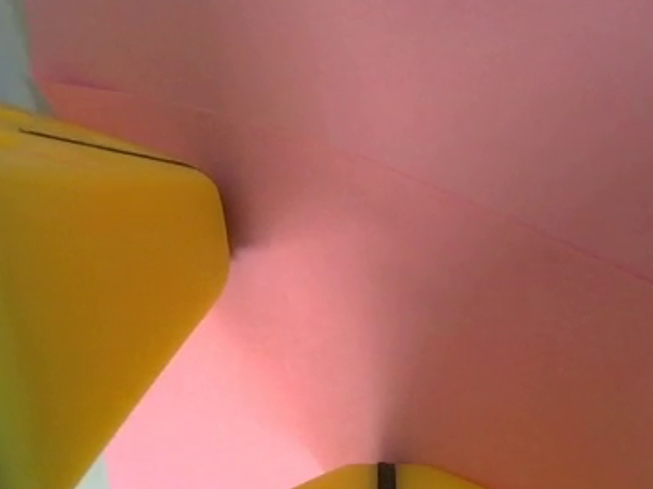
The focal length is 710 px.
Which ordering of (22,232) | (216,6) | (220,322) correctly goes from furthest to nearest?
(220,322) > (216,6) > (22,232)

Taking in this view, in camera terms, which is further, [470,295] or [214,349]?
[214,349]

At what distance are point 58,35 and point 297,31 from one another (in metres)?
0.039

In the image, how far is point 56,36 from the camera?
96mm

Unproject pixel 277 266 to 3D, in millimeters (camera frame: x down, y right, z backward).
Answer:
(3, -6, -91)

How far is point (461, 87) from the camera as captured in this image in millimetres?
68

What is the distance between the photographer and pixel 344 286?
3.40 inches

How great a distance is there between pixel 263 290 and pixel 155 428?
43 mm

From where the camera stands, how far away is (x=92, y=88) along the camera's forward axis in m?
0.097

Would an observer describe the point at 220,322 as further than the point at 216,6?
Yes

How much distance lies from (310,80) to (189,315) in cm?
3.0

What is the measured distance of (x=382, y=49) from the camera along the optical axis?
0.071 m

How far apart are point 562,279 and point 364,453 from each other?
0.041 metres

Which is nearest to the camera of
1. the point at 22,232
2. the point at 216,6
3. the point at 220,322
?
the point at 22,232

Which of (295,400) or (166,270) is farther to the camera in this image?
(295,400)

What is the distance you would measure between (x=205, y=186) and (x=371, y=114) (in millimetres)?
22

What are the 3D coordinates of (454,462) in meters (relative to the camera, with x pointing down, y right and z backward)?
(0.027, 0.016, -0.088)

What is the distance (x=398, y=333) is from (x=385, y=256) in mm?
10

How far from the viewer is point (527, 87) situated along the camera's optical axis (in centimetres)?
6.4

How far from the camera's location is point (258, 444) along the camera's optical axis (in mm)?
109

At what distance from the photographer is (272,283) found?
93 millimetres

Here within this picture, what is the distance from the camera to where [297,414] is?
10.1cm

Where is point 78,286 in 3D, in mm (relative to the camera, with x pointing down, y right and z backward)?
(4, -22, -65)
